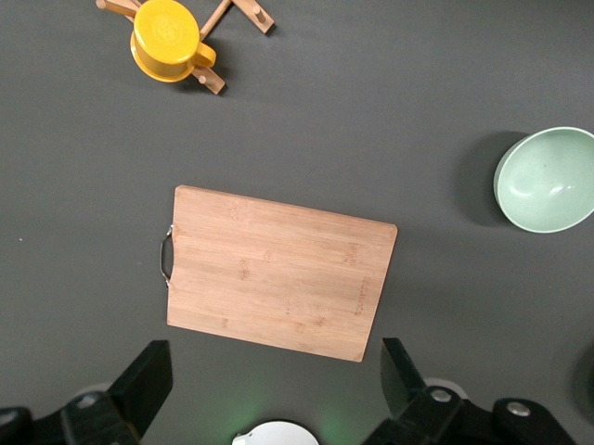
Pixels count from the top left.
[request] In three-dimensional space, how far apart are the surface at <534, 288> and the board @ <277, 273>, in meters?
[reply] 0.394 meters
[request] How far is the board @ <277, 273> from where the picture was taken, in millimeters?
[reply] 555 millimeters
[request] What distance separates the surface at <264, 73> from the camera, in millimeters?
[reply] 485 millimeters
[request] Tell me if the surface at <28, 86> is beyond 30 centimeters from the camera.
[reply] Yes
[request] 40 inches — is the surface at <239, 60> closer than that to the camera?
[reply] Yes
